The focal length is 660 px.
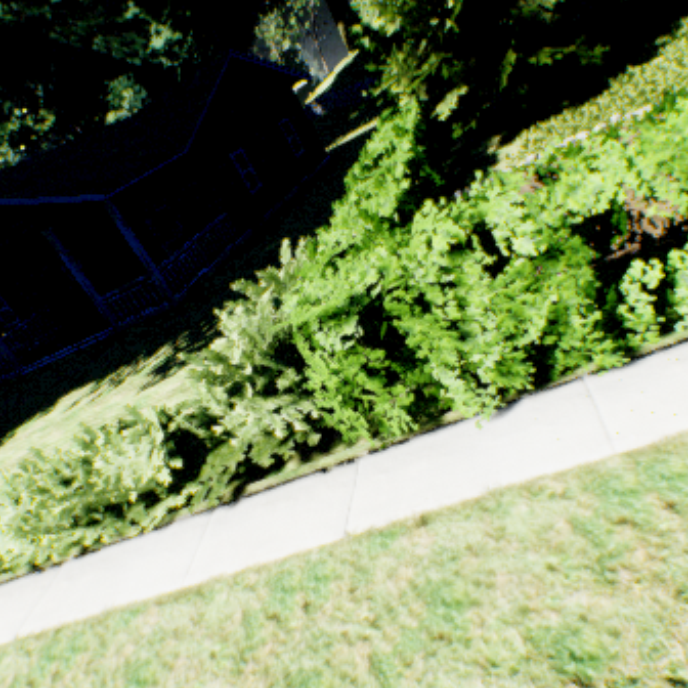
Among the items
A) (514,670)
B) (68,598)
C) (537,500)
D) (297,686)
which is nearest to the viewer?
(514,670)

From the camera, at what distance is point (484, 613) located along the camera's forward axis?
4.09 m

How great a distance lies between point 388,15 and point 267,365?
9.77 meters

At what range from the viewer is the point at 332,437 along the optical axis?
7350 mm

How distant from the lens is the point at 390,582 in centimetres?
474

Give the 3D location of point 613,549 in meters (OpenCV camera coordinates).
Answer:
(1.66, 1.28, 4.05)

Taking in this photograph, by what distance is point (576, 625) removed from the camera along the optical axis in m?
3.71

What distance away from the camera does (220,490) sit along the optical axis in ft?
22.7

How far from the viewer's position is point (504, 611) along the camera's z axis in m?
4.03

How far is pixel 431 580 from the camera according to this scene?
15.0ft

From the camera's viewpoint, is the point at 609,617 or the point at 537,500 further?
the point at 537,500

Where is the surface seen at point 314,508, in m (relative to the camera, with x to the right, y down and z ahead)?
(-0.29, 1.56, 6.08)

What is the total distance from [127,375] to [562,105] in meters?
12.0

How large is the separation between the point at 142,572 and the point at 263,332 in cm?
303

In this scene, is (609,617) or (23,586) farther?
(23,586)

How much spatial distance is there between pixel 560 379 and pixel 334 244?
3.15m

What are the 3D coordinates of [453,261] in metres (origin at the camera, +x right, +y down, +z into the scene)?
(0.90, -0.67, 5.49)

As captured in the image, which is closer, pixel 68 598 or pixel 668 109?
pixel 668 109

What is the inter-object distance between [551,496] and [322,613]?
189 cm

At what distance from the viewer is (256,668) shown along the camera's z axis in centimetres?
462

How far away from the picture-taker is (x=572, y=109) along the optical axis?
15.1 m

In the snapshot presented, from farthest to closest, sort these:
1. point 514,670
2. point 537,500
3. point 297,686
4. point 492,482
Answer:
point 492,482, point 537,500, point 297,686, point 514,670

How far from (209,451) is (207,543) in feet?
5.29
